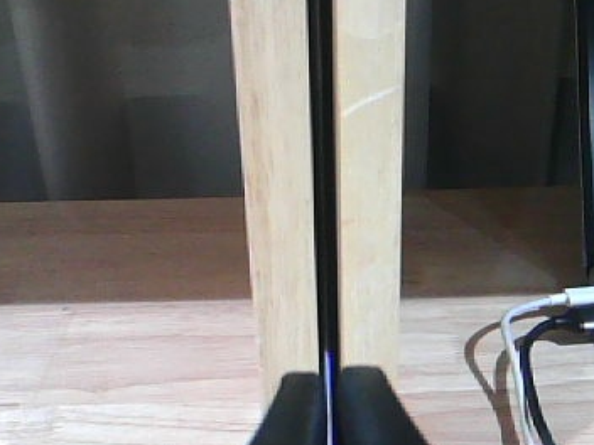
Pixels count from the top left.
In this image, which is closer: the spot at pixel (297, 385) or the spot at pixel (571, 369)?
Pretty sure it's the spot at pixel (297, 385).
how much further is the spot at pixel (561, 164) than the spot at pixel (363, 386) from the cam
By about 51.5cm.
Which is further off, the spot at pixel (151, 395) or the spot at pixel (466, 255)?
The spot at pixel (466, 255) is farther.
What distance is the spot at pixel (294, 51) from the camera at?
Estimated at 17.4cm.
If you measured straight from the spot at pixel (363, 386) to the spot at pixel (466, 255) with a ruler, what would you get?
They're about 37.3cm apart.
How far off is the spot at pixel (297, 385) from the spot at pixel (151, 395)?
It comes to 27.7cm.
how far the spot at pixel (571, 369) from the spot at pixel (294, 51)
Straight line: 25.9cm.
